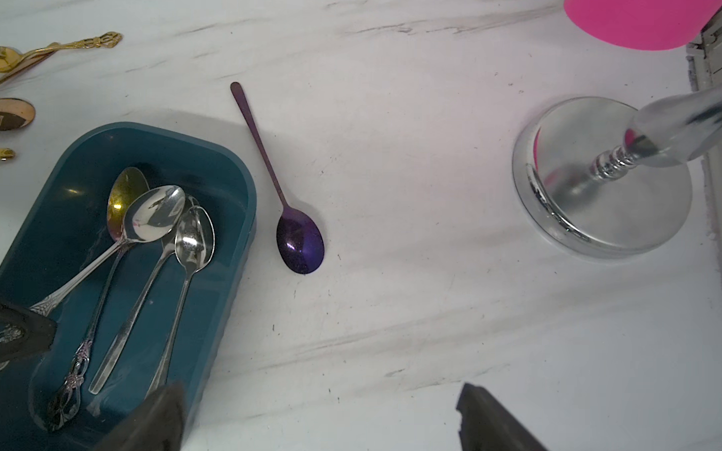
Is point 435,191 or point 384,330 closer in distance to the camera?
point 384,330

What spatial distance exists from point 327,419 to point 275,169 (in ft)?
0.69

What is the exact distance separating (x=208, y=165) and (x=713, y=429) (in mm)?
448

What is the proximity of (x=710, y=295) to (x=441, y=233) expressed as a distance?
23.2cm

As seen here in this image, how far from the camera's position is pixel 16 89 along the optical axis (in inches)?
12.57

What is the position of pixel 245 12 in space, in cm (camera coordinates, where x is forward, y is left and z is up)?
(37.2, 13.6, 23.3)

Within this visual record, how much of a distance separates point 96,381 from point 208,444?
4.07 inches

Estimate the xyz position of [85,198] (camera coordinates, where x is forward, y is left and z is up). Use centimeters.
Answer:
(26.5, 24.1, 2.2)

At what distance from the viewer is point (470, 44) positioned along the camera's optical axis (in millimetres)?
387

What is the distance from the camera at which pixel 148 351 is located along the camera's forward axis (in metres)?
0.26

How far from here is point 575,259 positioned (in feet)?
1.08

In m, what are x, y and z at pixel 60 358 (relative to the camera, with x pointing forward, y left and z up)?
(0.253, 0.250, -0.104)

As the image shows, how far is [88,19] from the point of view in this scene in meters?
0.35

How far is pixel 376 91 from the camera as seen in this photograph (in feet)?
1.18

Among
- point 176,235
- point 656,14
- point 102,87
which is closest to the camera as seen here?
point 656,14

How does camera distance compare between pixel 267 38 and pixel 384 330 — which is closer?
pixel 384 330

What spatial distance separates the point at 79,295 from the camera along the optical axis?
0.876ft

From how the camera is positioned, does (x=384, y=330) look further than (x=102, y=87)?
No

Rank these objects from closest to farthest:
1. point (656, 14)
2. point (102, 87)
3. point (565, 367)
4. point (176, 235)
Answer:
point (656, 14), point (176, 235), point (565, 367), point (102, 87)

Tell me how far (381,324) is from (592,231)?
196mm

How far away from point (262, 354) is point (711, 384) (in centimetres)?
36.4

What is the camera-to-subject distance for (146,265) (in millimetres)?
282

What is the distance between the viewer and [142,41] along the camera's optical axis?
34.9 cm
